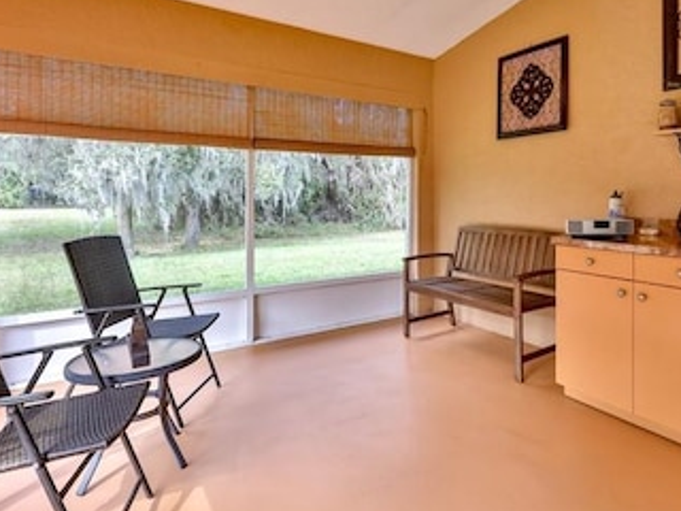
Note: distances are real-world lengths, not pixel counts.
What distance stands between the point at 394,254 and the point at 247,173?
5.26ft

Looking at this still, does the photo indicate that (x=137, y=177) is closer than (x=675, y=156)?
No

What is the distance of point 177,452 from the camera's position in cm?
246

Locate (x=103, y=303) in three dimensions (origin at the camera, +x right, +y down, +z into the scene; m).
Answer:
(-1.22, 0.22, 2.93)

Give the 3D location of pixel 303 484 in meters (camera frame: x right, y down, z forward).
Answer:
(-0.12, 0.95, 2.27)

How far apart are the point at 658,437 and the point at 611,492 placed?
1.90 feet

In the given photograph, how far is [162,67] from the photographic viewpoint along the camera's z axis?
3.48m

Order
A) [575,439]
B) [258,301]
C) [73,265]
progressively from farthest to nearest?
1. [258,301]
2. [73,265]
3. [575,439]

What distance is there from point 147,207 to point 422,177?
7.65ft

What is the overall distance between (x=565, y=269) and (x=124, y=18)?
3279 millimetres

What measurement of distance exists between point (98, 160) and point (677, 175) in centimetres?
376

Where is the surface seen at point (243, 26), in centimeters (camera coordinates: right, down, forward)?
(-70, -178, 367)

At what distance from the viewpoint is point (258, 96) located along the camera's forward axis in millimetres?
3860

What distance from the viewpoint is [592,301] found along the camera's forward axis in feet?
8.14

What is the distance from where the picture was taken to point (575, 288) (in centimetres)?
258

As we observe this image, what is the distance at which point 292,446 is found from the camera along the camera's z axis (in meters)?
2.58

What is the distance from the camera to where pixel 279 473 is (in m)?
2.37

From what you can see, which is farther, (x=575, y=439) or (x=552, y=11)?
(x=552, y=11)

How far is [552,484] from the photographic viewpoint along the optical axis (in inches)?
81.3

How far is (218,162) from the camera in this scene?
12.8ft

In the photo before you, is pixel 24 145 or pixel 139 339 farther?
pixel 24 145

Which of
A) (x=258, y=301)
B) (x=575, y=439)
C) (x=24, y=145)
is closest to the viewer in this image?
(x=575, y=439)

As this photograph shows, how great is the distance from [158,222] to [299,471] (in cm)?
220
